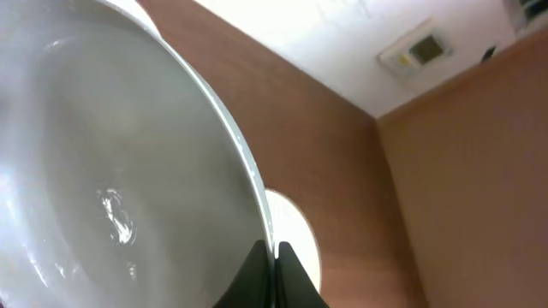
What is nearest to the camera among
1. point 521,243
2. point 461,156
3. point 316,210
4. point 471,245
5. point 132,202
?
point 132,202

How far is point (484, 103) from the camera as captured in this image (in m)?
0.658

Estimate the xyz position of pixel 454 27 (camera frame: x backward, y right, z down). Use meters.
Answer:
(-0.594, 0.395, -0.271)

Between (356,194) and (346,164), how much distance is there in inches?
2.79

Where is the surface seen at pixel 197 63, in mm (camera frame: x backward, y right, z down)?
(-441, -118, -142)

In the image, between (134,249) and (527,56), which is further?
(527,56)

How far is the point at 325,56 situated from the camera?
0.646 m

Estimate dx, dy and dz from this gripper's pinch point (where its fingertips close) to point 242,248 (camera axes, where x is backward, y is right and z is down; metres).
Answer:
(-0.011, -0.011, 0.001)

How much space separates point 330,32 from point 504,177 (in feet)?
1.609

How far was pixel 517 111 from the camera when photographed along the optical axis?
60.8cm

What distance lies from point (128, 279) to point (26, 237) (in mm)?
52

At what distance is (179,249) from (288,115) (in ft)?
1.514

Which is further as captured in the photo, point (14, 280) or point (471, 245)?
point (471, 245)

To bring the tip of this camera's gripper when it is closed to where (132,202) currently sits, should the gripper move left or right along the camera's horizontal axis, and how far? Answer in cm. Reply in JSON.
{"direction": "left", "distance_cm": 5.8}

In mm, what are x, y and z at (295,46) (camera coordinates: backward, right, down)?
(-616, 54, -237)

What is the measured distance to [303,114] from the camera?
0.595 m

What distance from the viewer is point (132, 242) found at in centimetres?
12.0

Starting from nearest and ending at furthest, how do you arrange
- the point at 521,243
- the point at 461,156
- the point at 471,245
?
the point at 521,243 → the point at 471,245 → the point at 461,156

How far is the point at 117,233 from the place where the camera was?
0.121 meters

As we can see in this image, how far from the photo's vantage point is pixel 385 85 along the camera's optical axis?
2.438 feet

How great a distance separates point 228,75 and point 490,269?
0.658 m

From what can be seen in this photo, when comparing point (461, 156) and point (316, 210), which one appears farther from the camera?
point (461, 156)

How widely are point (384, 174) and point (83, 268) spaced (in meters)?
0.736

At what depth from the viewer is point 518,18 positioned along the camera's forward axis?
58.5cm

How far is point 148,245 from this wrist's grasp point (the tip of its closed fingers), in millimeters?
58

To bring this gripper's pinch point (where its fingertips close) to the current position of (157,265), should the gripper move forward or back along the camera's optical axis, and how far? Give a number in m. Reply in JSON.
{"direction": "forward", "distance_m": 0.025}

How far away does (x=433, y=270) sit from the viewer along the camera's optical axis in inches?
25.35
